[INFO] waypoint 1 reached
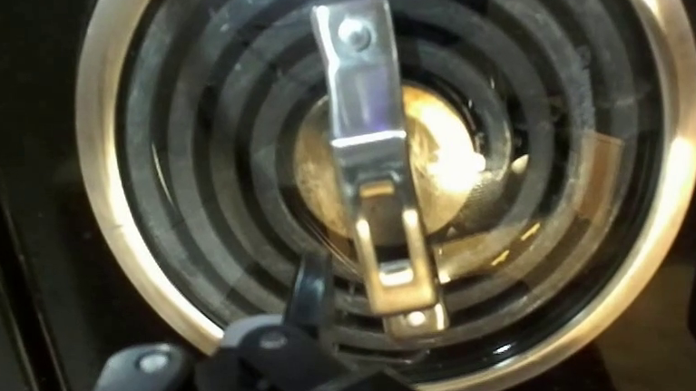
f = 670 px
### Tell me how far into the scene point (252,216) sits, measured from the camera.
roughly 206 mm

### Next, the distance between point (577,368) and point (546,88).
roughly 115 mm

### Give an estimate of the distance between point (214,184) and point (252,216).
roughly 15 mm

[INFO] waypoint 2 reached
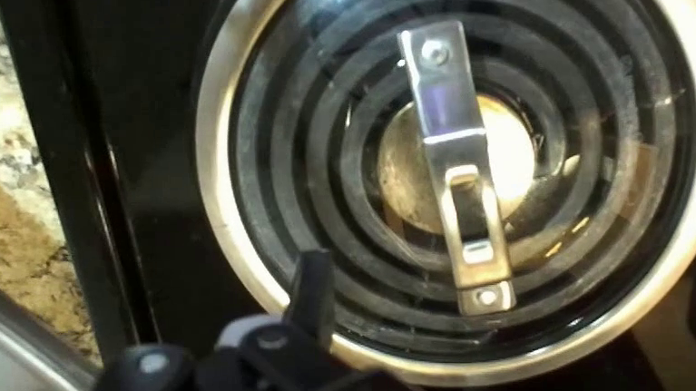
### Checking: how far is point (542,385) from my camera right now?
roughly 274 mm

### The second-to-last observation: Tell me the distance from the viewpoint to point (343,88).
roughly 163 mm

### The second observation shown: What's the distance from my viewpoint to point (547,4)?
roughly 204 mm

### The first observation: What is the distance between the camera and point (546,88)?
roughly 184 mm

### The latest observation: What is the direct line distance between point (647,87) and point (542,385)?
roughly 132 mm

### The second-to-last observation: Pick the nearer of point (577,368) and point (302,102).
point (302,102)

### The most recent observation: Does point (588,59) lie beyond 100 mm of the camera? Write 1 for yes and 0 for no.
1

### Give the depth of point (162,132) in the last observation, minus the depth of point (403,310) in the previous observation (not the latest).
73 mm

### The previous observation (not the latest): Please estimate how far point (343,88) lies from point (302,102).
roughly 30 mm

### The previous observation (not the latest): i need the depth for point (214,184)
roughly 202 mm

